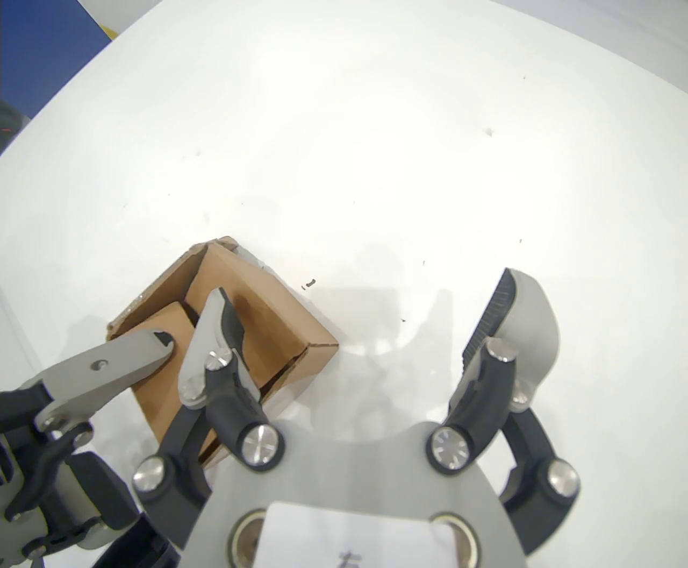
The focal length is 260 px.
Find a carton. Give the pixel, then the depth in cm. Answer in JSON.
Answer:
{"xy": [268, 322], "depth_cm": 12.5}

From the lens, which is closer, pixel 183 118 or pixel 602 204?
pixel 602 204

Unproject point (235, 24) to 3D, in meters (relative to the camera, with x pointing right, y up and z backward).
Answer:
(-0.149, 0.318, -0.310)

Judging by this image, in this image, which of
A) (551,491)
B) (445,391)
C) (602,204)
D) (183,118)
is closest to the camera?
(551,491)

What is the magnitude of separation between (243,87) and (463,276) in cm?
30.0

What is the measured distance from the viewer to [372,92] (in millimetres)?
255

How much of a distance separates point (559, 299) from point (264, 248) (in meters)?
0.230

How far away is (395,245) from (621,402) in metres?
0.187

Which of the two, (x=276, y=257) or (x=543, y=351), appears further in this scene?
(x=276, y=257)

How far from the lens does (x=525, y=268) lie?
0.635 feet

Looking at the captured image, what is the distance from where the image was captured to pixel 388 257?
20.5 cm

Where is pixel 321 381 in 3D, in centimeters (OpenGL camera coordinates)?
(-2.0, -7.8, -18.4)

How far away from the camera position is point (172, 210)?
0.237 metres

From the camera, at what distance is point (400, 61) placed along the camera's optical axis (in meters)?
0.264

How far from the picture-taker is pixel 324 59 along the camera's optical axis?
275 millimetres

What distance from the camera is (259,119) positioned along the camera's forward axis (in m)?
0.259

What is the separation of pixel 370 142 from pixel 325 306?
0.511ft

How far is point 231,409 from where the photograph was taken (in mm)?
69
